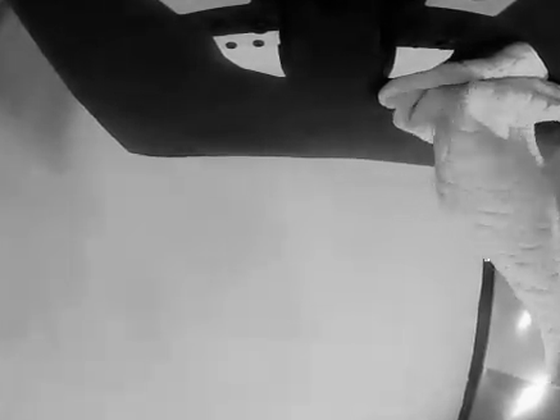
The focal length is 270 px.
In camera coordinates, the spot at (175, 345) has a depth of 55.5 cm.
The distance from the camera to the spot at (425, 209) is 81.5 cm.
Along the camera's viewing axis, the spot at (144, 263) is 54.6 cm out.
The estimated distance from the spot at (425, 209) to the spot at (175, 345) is 84.8 cm.
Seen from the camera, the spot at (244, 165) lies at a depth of 63.0 cm.
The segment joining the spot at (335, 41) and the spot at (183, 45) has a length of 10.8 cm.
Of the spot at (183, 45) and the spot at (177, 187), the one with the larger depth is the spot at (177, 187).
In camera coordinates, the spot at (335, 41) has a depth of 15.7 cm.
